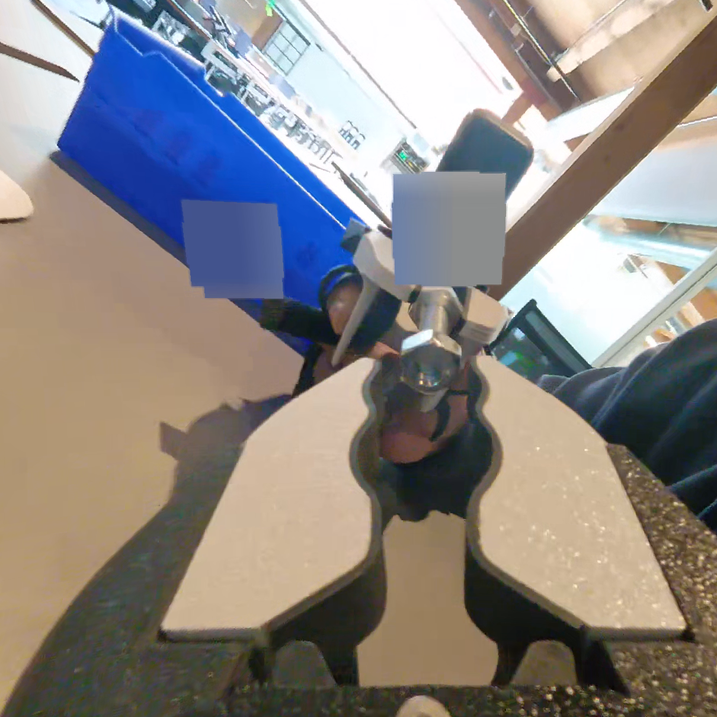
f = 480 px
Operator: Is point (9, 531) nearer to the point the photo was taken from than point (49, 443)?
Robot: Yes.
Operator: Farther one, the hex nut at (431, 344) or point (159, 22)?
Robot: point (159, 22)
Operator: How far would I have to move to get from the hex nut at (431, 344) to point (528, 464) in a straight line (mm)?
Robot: 56
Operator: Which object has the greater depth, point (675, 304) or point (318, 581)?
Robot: point (675, 304)
